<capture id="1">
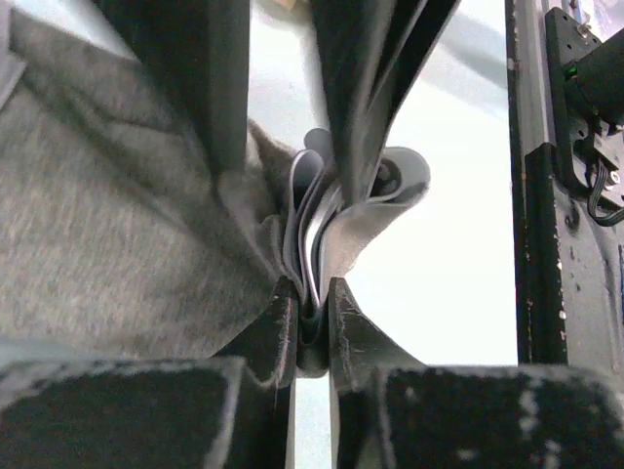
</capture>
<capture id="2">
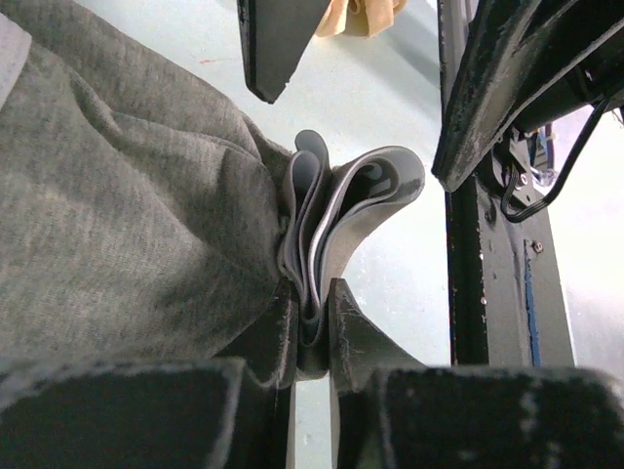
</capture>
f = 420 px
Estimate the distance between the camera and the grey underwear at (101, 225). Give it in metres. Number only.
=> 0.110
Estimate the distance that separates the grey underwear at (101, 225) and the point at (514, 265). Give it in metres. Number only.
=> 0.290
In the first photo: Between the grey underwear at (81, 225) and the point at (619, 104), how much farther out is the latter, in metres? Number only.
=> 0.160
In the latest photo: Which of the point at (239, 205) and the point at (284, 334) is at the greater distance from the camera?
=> point at (239, 205)
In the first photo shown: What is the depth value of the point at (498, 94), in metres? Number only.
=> 0.299
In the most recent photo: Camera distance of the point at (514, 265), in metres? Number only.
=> 0.311
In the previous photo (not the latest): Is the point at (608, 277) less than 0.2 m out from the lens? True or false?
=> false
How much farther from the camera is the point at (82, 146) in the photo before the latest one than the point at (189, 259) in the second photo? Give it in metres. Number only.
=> 0.028
